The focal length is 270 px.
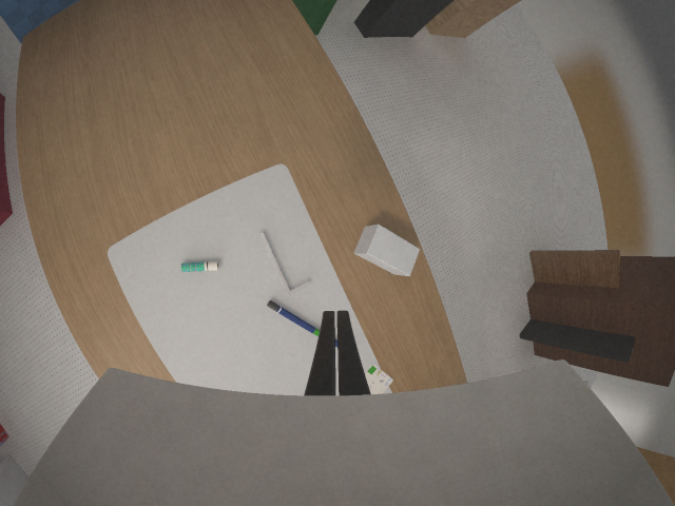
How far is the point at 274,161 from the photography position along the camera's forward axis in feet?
1.069

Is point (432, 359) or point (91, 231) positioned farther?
point (432, 359)

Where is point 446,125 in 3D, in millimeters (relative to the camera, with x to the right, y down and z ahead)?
(592, -690, 1274)

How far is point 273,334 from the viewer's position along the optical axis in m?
0.325

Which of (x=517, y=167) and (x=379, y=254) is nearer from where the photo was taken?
(x=379, y=254)

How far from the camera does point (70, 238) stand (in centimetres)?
22.2

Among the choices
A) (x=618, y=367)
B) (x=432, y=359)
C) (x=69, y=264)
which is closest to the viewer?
(x=69, y=264)

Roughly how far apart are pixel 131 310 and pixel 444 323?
0.474m

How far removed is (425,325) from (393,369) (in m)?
0.089

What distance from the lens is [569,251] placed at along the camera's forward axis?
51.07 inches

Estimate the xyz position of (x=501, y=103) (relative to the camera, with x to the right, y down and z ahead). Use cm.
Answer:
(120.8, -109.9, 152.3)

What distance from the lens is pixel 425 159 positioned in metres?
1.207

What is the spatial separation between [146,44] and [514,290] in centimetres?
200.0

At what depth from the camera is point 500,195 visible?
1.445 meters

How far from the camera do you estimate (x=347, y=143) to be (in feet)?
1.194

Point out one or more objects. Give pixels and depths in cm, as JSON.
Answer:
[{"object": "battery", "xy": [199, 267], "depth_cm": 28.3}, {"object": "block", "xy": [387, 250], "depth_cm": 34.2}, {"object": "pencil", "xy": [294, 318], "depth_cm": 32.8}]

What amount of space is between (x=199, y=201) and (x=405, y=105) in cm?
121.0

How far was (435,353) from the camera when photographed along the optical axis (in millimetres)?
427
